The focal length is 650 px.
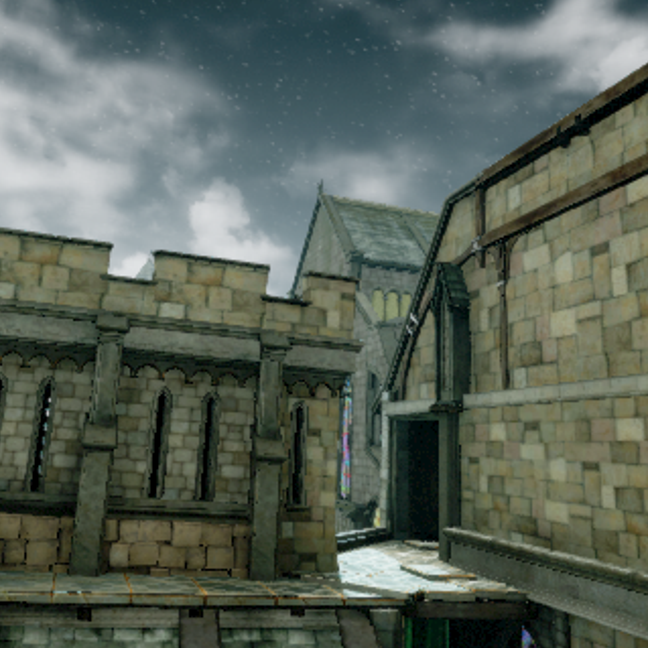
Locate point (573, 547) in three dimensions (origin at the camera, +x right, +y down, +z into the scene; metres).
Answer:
(4.77, 4.33, 13.70)

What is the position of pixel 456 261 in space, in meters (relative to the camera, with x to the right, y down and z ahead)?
(3.64, -1.84, 19.08)

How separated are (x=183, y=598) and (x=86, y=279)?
6.51 metres

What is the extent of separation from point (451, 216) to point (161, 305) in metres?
9.86

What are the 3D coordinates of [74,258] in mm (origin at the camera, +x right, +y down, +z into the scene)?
(-5331, -1379, 13170)

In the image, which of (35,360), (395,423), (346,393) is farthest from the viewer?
(346,393)

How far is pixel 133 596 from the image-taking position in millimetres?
11019

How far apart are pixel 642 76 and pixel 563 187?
2845 mm

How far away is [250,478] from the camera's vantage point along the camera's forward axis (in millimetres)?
13921

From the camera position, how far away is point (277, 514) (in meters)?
13.6

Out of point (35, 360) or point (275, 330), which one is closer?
point (35, 360)

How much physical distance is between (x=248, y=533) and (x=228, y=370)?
3.38m

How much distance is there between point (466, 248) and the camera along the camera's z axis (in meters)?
18.9

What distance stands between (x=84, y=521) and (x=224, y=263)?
606 cm

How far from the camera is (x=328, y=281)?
15.2 m

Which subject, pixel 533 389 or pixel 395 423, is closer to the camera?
pixel 533 389

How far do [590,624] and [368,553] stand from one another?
627cm

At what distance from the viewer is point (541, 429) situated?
1487cm

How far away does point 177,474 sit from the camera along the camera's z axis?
529 inches

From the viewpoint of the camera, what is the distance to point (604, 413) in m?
13.3

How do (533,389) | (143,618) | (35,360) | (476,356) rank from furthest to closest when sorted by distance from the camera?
(476,356), (533,389), (35,360), (143,618)

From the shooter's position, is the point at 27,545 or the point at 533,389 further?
the point at 533,389

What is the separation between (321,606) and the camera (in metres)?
12.2
